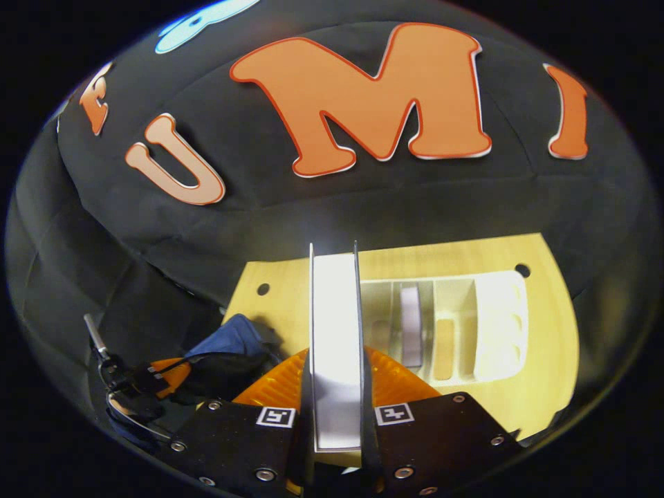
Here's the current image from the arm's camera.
1. What distance is the surface at <448, 119> from the camera at, in centimetres?
Around 24.1 cm.
2. The book at <335, 332> or the surface at <139, 257>, farther from camera?
It would be the surface at <139, 257>.
3. I need to know which of the surface at <454, 256> and the surface at <176, 147> is farther from the camera.
The surface at <454, 256> is further.
4. What's the additional depth of the surface at <509, 211> compared with the surface at <458, 127>, in centimetres?
The surface at <509, 211> is 14.7 cm farther back.
